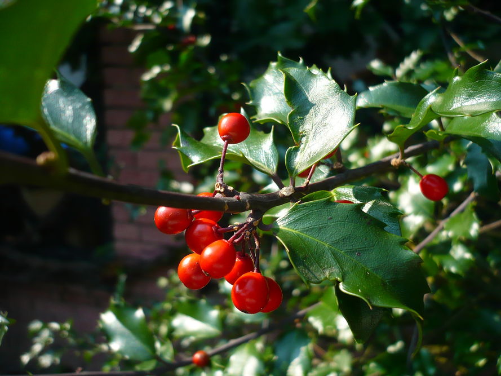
How far off is the small berry at bottom at x=250, y=292 from whoever took this picture?

15 centimeters

How far does the camera sit from the green holly leaf at x=351, y=253?

15 centimeters

Where along the depth axis is pixel x=387, y=266, counting from the camera?

14 centimeters

Estimate how far from the lens pixel x=389, y=295 is.

14 centimeters

So which is further, the thin twig at x=443, y=222 or pixel x=340, y=270?

the thin twig at x=443, y=222

Estimate depth: pixel x=167, y=215.

15 centimeters

I want to know how far the thin twig at x=443, y=222 is from the green holly leaf at x=351, y=253.

10 centimeters

How far are pixel x=389, y=295 and the small berry at bottom at x=250, y=292 from each other?

3 centimeters

